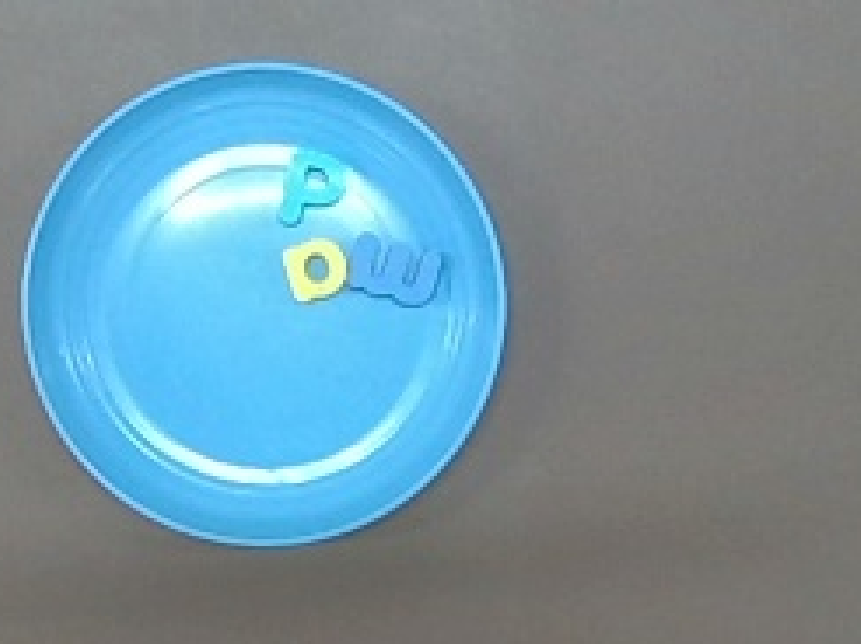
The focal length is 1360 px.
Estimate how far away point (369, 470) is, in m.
0.572
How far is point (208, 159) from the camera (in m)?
0.564
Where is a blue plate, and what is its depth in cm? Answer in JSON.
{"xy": [264, 302], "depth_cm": 57.0}
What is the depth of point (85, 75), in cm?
56.7
